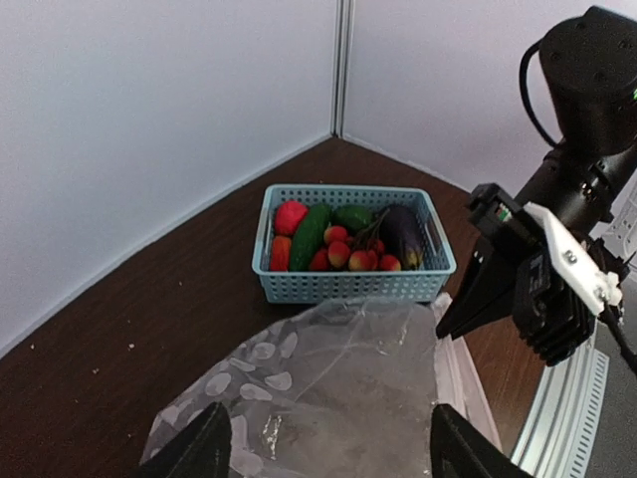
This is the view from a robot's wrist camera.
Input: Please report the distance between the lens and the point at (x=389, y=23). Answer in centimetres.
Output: Roughly 69.2 cm from the viewpoint.
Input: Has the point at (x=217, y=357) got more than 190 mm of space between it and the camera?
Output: Yes.
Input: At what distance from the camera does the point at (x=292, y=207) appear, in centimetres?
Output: Approximately 58.0 cm.
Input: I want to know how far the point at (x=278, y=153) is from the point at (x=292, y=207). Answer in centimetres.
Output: roughly 30.6 cm
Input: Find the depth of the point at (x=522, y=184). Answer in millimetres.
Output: Close to 693 mm.
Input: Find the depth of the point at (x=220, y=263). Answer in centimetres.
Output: Close to 57.0 cm.
